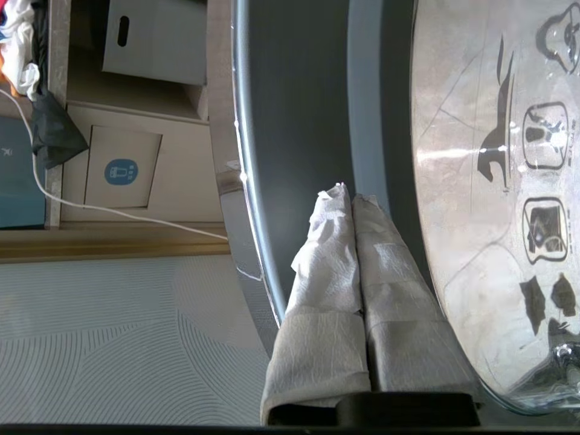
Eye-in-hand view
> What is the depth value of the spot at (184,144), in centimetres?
About 124.9 cm from the camera.
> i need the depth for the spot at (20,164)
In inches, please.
I'd say 45.4 in.
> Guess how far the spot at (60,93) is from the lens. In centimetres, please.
That's 97.9 cm.
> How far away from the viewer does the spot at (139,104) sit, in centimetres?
115.5 cm.
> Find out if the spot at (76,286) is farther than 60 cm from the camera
Yes
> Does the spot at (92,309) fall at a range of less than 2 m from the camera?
Yes
